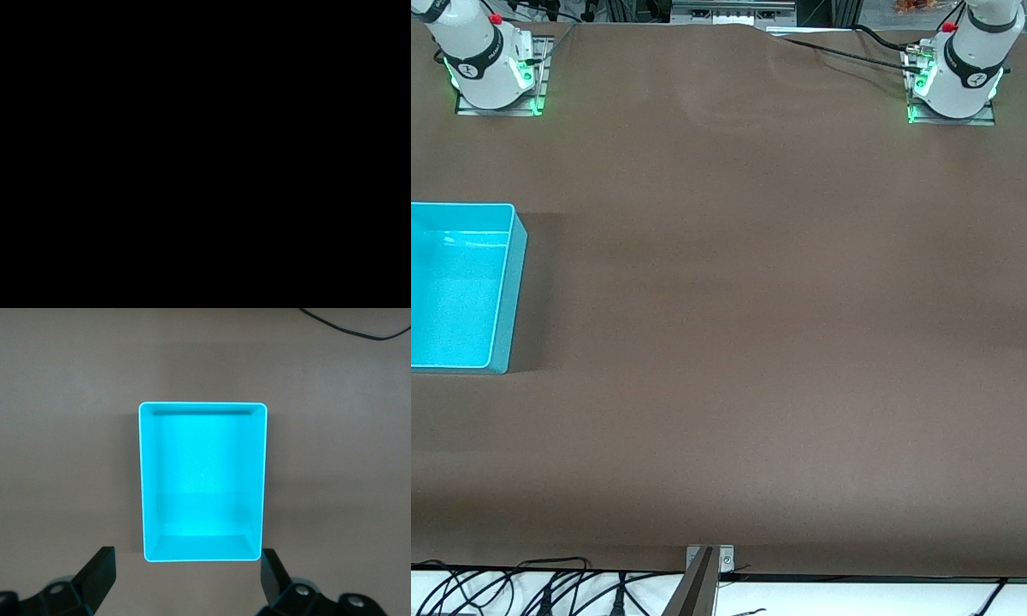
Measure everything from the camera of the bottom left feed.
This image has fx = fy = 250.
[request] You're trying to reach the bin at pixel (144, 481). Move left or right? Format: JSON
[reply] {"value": "left"}
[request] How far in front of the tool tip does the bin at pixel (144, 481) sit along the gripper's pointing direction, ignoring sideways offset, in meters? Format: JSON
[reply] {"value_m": 0.311}
